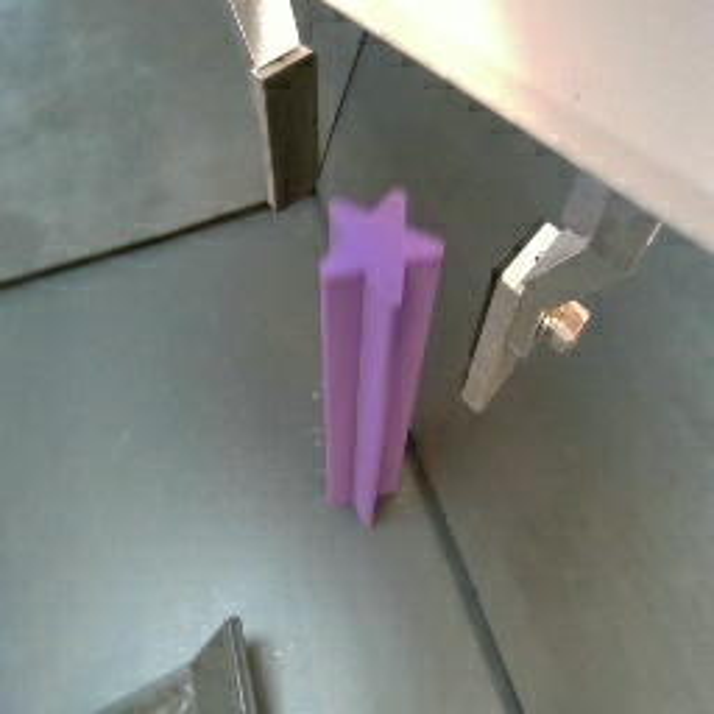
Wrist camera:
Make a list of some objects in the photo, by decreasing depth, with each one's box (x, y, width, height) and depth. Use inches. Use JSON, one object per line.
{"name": "purple star-shaped prism", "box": [321, 190, 122, 334], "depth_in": 5.7}
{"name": "gray metal bracket", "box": [223, 0, 95, 209], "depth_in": 4.6}

